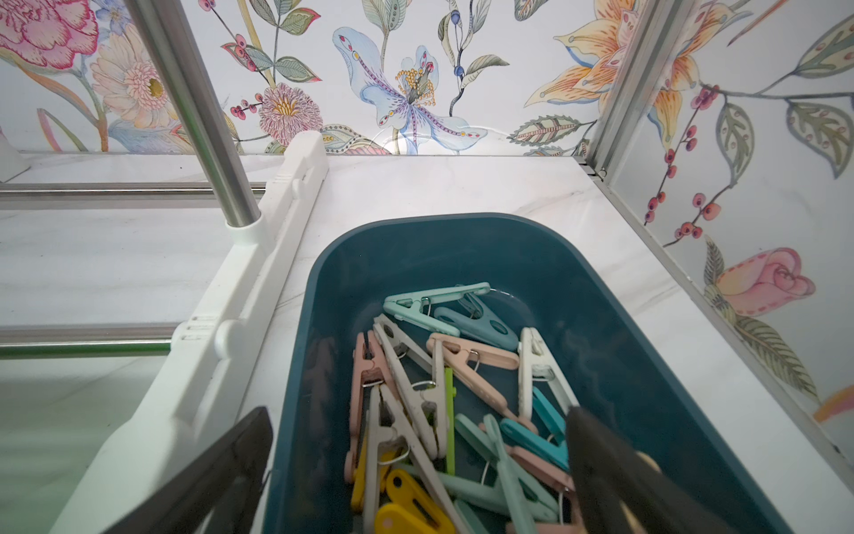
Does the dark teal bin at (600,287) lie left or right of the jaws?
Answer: Right, judging by the image.
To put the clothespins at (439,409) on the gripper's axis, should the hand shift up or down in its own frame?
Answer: Go down.
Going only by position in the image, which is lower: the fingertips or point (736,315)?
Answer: In the image, the fingertips appear lower than point (736,315).
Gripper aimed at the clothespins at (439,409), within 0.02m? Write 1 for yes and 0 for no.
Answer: 0
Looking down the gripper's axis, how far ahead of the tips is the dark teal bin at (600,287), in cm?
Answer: Roughly 8.1cm.
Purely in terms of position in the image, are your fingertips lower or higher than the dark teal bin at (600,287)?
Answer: In the image, the fingertips appear lower than the dark teal bin at (600,287).
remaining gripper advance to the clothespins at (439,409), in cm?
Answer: That'd be 4.2cm.
